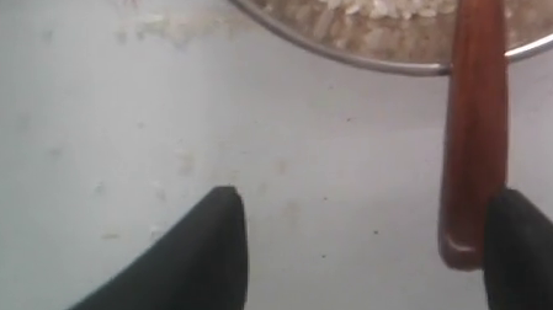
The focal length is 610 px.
> Would the gripper have to move left or right to meet the spoon handle at (x=477, y=76)?
That's right.
> Robot self-check: advance 2 centimetres in gripper direction; still short of the spoon handle at (x=477, y=76)?
yes
> What is the up/down distance the TCP must travel in the tool frame to align with the spoon handle at (x=477, y=76)? In centimeters, please.
Roughly 2.8 centimetres up.
